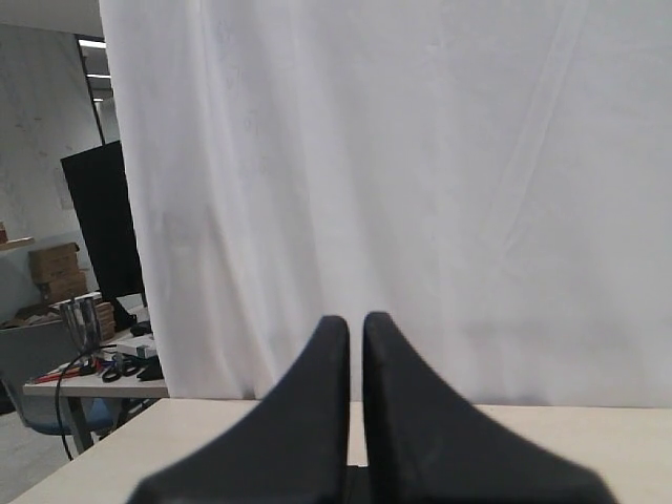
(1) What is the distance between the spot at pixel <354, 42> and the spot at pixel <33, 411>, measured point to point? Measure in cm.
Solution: 178.9 centimeters
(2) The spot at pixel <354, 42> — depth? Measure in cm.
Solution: 73.8 centimeters
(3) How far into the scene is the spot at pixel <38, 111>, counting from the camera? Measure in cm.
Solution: 430.4 centimeters
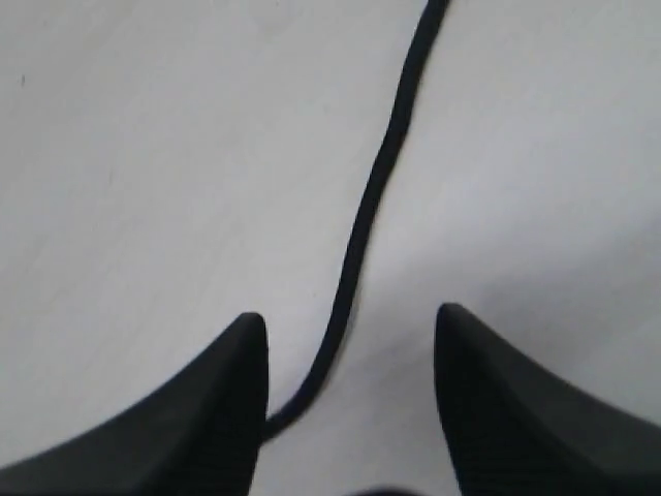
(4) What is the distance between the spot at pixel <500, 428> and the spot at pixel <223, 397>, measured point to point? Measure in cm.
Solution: 4.3 centimeters
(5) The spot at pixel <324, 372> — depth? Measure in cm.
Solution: 19.2 centimeters
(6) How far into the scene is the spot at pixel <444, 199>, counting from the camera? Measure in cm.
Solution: 18.8 centimeters
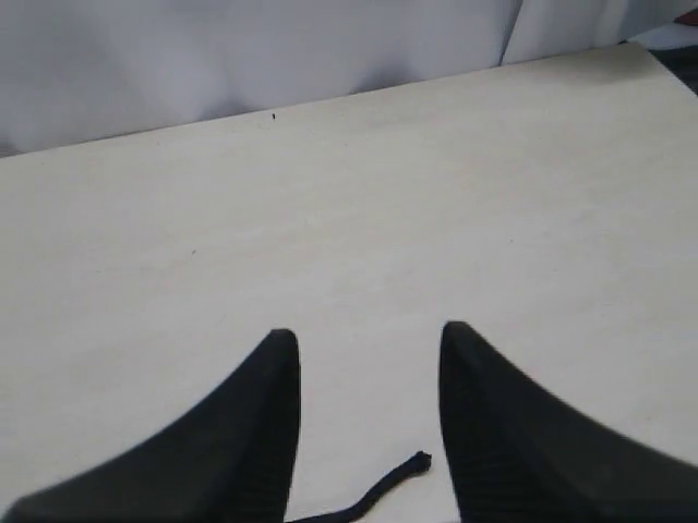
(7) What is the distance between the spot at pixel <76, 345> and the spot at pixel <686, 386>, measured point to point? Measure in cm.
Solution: 44.3 centimeters
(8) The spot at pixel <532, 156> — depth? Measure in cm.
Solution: 54.3 centimeters
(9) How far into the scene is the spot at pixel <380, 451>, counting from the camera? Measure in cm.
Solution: 35.6 centimeters
